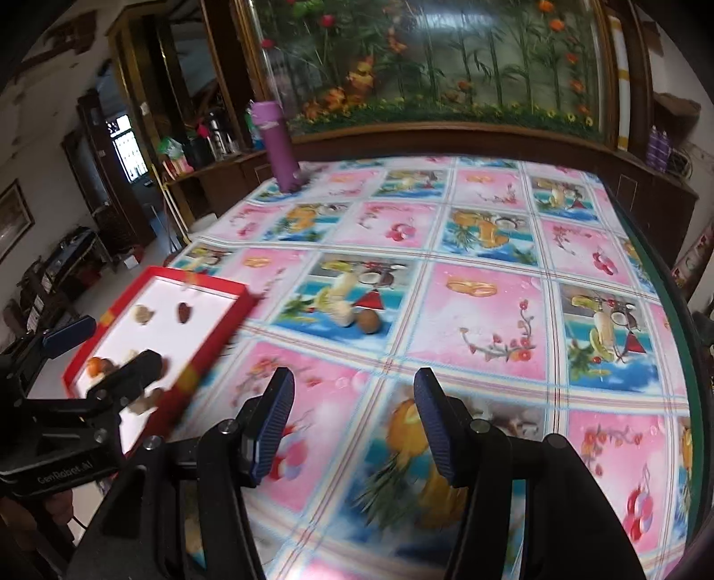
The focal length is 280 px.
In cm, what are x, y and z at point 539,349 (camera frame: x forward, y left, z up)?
(19.4, -15.9, -4.1)

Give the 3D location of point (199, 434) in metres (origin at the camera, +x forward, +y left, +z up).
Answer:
(0.196, 0.137, -0.118)

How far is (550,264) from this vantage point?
10.24 inches

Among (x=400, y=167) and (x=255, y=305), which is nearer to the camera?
(x=255, y=305)

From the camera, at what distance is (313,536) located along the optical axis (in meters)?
0.128

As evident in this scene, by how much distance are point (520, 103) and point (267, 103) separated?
1133mm

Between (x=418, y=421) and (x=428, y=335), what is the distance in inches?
3.12

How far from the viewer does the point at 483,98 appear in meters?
0.887

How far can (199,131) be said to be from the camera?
1.469 metres

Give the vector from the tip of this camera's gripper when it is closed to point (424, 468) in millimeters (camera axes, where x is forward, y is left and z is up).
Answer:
(24, -46, -73)

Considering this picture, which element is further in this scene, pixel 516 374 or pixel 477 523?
pixel 516 374

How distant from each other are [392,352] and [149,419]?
230mm

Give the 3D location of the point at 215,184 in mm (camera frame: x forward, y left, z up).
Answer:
(1475, 877, 744)

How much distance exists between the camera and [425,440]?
168 millimetres

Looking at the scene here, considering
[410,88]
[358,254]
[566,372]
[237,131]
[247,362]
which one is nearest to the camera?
[566,372]

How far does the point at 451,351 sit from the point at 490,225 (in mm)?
215

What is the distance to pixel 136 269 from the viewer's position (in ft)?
7.834

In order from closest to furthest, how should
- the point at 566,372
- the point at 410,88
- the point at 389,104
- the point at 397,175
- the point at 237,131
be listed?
the point at 566,372 < the point at 397,175 < the point at 410,88 < the point at 389,104 < the point at 237,131

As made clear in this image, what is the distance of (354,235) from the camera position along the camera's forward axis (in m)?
0.373

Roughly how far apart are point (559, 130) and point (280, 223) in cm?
128.4

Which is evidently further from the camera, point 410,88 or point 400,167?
point 410,88

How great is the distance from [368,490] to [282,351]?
0.484 feet

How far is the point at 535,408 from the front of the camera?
0.161 metres

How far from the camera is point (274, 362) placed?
244mm

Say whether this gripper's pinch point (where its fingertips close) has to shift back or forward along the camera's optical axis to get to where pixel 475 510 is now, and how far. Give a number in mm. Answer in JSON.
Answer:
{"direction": "back", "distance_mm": 84}

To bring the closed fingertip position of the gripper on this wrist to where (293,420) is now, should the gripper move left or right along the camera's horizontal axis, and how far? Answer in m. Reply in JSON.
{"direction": "left", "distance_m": 0.048}

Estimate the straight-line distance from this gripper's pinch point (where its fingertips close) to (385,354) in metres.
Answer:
0.102
